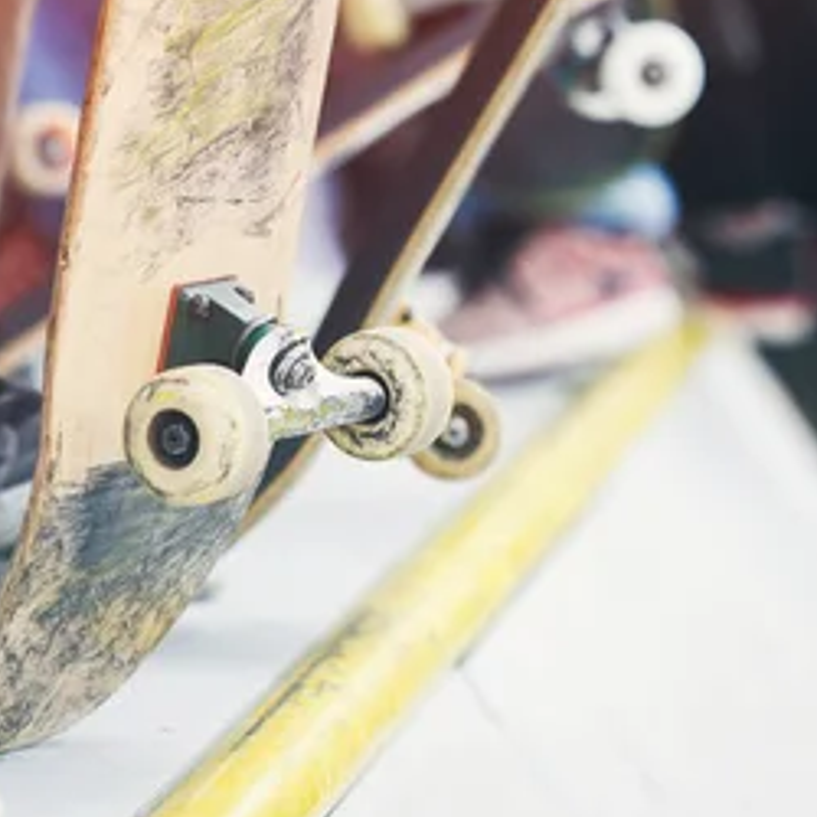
The distance from the camera to the sneaker at (563,302) is 2.75 meters.
The distance from the camera to the spot at (178,452) is 1.46 meters.
The distance from the camera to the spot at (246,439) is 1.45 meters.
The distance from the camera to the spot at (596,223) is 2.88 meters.
The distance from the camera to the spot at (295,44) is 1.61 meters.
The sneaker at (563,302) and the spot at (295,44) sit about 1.17 meters from each other.
The vector from the spot at (596,223) to the spot at (246,439) has a length of 1.43 meters.
